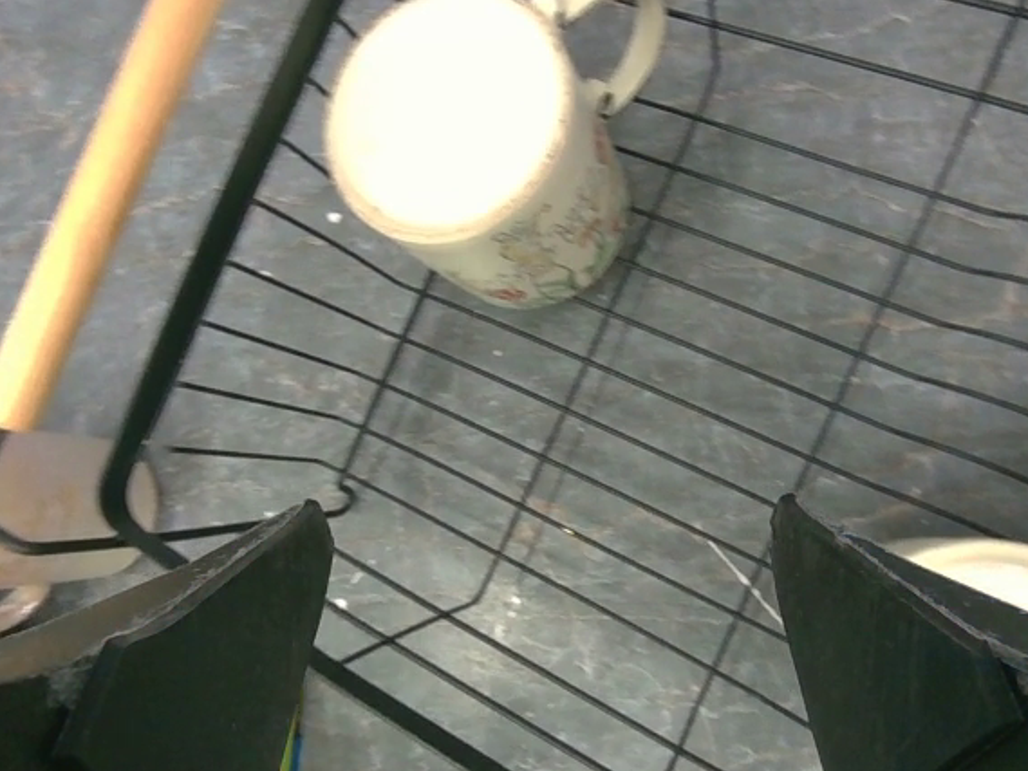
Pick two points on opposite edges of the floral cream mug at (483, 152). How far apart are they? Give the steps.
Actual size: about 11.6 cm
Edge pixels: (326, 152), (615, 152)
Apparent size = 615 - 326 = 289 px
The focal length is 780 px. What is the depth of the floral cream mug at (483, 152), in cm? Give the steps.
Distance from the camera = focal length * actual size / apparent size = 780 * 11.6 / 289 = 31.3 cm
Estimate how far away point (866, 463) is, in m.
0.365
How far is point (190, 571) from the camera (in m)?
0.106
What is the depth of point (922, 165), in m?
0.372
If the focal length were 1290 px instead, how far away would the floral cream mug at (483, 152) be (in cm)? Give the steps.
Distance from the camera = focal length * actual size / apparent size = 1290 * 11.6 / 289 = 51.8 cm
